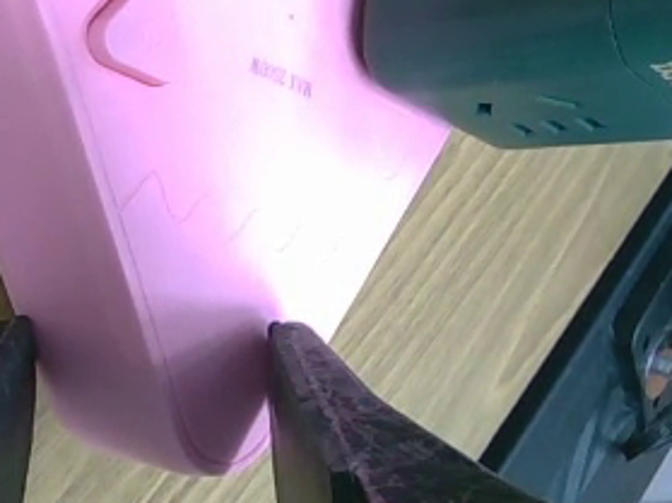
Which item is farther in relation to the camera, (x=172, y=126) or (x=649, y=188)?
(x=649, y=188)

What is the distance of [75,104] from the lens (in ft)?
0.380

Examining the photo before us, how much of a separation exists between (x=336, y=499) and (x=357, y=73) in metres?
0.095

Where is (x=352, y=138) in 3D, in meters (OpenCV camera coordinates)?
(0.002, -0.019, 0.163)

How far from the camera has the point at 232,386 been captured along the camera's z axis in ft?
0.465

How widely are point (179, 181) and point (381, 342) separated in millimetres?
142

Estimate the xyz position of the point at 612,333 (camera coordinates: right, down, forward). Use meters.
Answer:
(0.107, 0.032, 0.391)

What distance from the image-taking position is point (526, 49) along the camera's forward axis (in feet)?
0.474

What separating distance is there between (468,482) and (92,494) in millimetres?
126

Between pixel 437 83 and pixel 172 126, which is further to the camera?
pixel 437 83

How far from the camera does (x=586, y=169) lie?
339mm

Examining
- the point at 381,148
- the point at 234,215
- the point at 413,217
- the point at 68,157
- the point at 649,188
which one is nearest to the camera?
the point at 68,157

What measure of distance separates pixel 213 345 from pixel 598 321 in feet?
0.865

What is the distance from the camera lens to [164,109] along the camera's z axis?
128 mm

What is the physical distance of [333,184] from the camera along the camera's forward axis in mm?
160

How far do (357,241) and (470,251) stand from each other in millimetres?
130

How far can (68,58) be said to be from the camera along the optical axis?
4.51 inches

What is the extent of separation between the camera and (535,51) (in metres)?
0.144

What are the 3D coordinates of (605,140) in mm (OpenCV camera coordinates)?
(45, -19, 169)

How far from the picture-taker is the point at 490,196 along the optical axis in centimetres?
29.3

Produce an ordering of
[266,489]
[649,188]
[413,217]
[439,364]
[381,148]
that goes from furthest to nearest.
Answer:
[649,188] > [439,364] > [413,217] > [266,489] > [381,148]

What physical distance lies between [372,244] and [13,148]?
0.070 meters

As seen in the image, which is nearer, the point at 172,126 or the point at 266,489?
the point at 172,126
